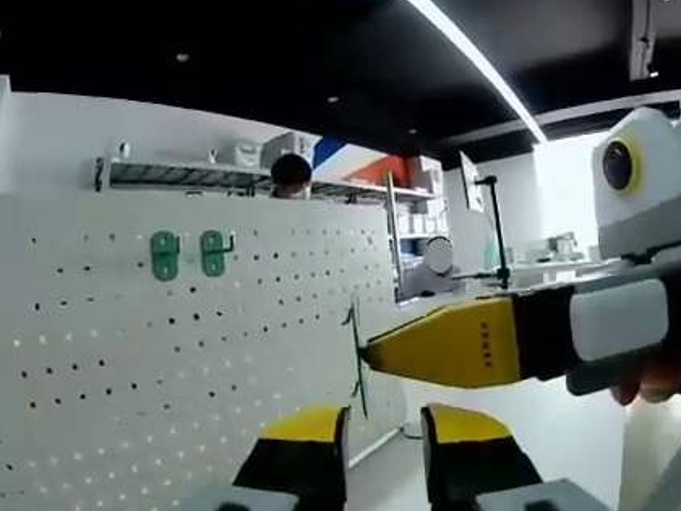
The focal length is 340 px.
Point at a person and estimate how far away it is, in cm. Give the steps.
Position in the image: (287, 174)
Opposite edges: (269, 176), (312, 176)
Apparent size = 312 - 269 = 43 px
Real size ≈ 22.6 cm
Depth = focal length · real size / apparent size = 340 · 22.6 / 43 = 178.7 cm
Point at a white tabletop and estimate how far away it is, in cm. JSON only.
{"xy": [391, 498], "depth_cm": 33.3}
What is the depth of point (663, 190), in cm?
10.0
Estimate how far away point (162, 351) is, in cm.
24.8
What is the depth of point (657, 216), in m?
0.106
